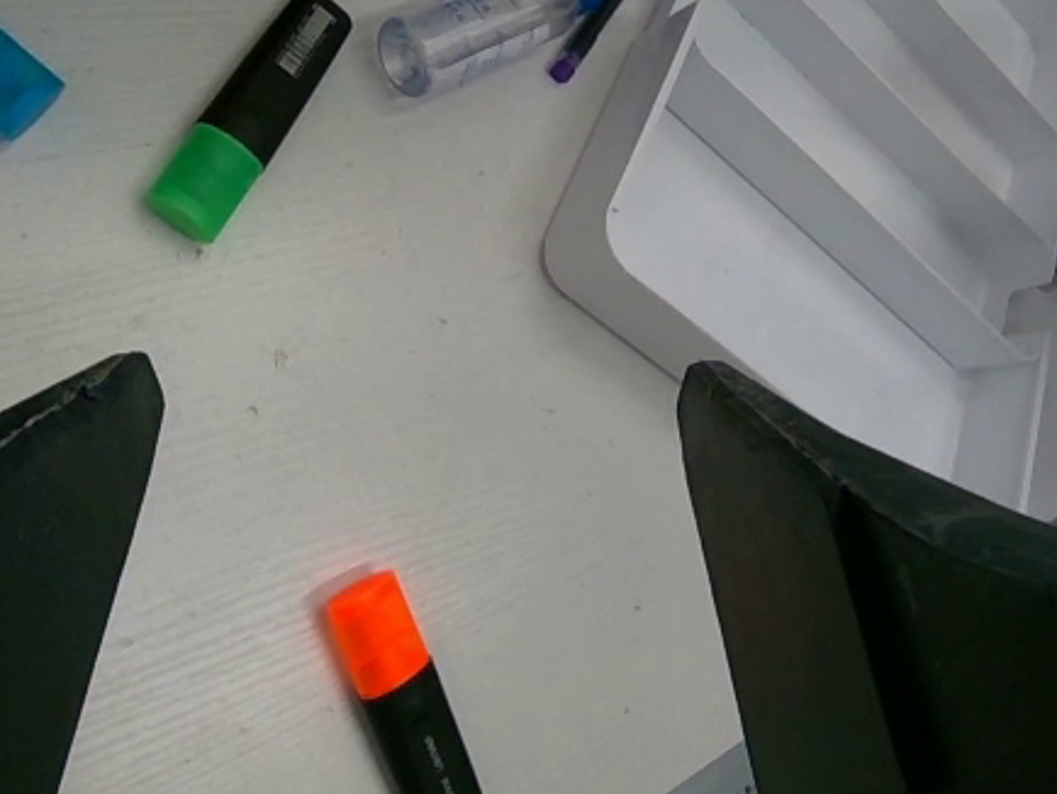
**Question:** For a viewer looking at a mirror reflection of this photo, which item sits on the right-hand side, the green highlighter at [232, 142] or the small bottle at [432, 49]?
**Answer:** The green highlighter.

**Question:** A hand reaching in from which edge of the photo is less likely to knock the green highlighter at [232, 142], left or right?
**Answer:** Right.

